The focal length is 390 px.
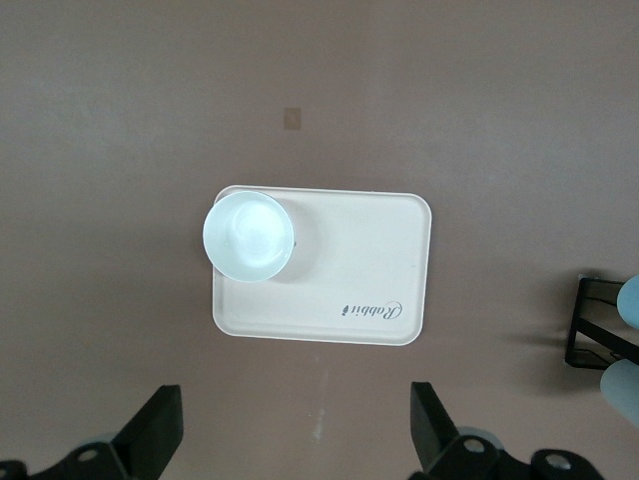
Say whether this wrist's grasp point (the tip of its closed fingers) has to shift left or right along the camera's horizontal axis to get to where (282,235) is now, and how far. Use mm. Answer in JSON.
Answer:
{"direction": "left", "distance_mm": 46}

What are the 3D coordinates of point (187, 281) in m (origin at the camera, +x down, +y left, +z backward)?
(0.055, 0.201, -0.574)

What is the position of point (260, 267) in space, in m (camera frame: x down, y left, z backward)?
(0.032, 0.087, -0.541)

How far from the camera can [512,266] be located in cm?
55.3

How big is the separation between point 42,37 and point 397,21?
0.49 metres

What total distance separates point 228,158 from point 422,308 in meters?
0.35

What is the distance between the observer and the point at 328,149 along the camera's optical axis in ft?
1.77

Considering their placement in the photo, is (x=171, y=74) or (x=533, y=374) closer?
(x=171, y=74)

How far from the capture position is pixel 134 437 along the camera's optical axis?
0.374 feet

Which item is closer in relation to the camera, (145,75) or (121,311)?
(145,75)

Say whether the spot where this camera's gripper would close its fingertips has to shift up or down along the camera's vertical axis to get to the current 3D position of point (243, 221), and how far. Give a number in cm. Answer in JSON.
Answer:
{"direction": "up", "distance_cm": 9.4}

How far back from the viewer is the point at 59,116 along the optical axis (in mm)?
548

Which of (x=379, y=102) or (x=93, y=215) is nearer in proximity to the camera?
(x=379, y=102)

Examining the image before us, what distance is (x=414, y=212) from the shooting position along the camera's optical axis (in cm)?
54.6

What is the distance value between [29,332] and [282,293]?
0.40 metres

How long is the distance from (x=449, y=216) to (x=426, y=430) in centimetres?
45.7

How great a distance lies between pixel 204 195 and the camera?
55.6 cm

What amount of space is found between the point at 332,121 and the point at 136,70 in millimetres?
284

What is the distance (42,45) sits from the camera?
0.54 m

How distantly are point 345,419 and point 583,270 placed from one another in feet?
1.35

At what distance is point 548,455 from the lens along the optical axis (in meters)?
0.10

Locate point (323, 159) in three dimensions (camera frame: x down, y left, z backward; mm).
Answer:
(-119, -2, -542)

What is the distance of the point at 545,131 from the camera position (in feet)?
1.72

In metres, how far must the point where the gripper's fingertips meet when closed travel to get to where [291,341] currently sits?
0.43

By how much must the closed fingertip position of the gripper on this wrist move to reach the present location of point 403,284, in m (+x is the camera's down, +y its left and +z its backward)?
(-0.004, -0.128, -0.396)
